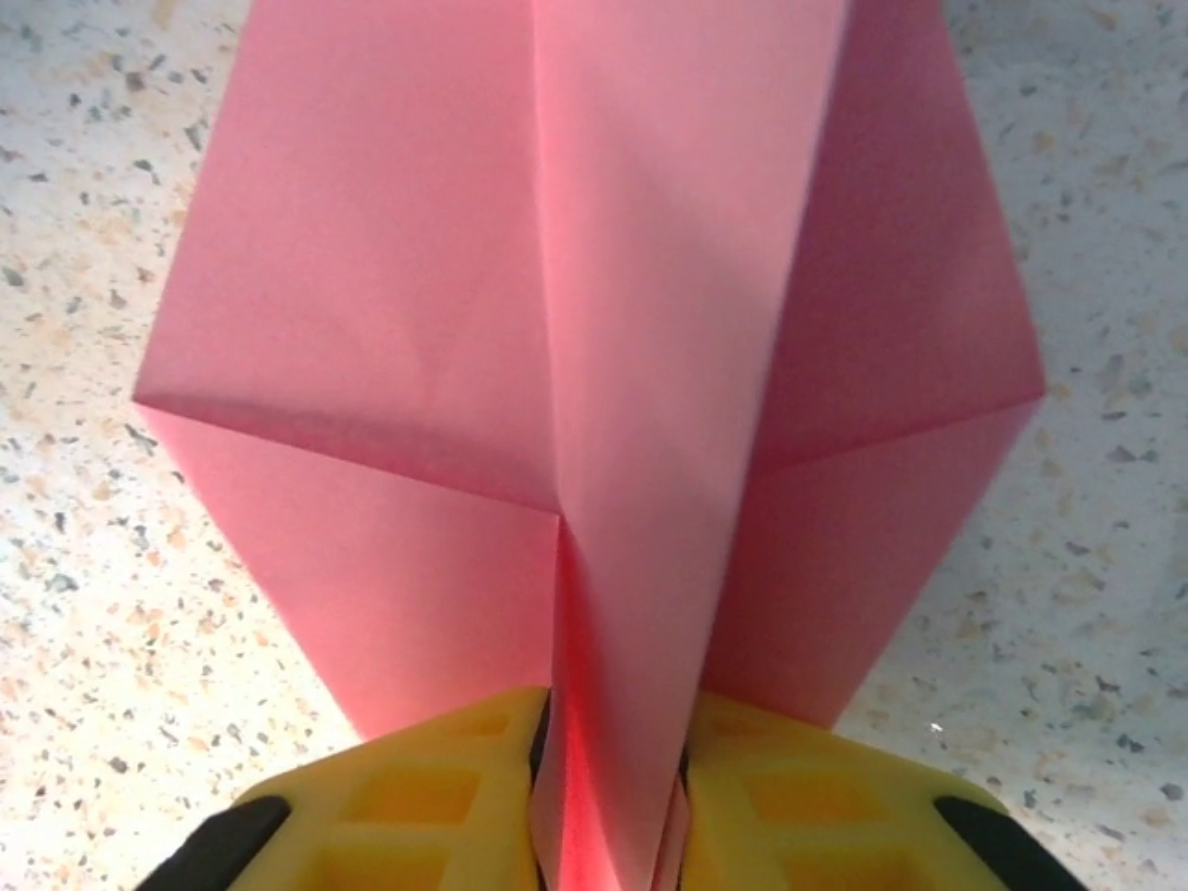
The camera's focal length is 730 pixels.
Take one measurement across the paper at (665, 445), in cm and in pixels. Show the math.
Real size ~ 12.1 cm
Edges: (169, 445), (1007, 445)
Apparent size = 1007 - 169 = 838 px
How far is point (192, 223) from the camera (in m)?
0.107
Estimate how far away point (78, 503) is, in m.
0.126
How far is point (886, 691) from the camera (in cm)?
9.6
